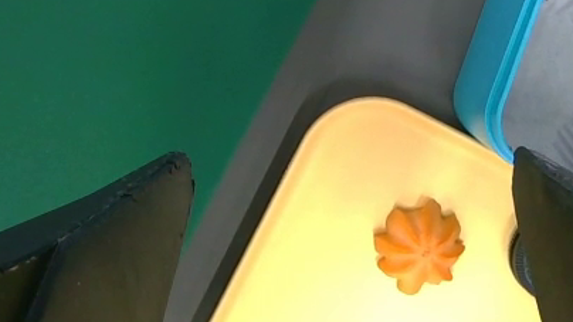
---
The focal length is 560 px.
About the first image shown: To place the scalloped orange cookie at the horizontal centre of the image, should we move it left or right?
Left.
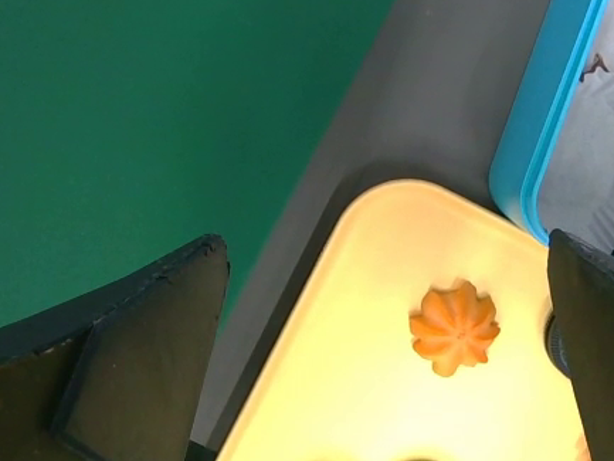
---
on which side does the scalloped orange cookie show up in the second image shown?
Right.
